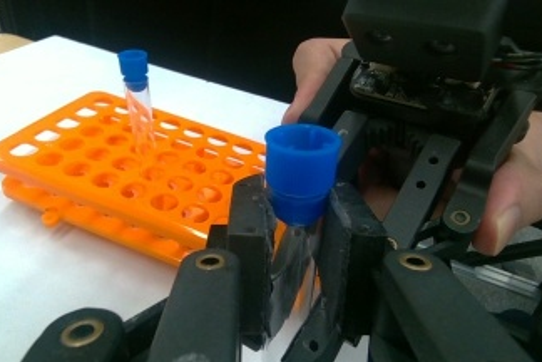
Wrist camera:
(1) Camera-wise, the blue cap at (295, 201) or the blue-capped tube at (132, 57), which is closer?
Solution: the blue cap
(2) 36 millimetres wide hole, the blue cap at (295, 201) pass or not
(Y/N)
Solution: Y
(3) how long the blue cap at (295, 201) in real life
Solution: approx. 27 millimetres
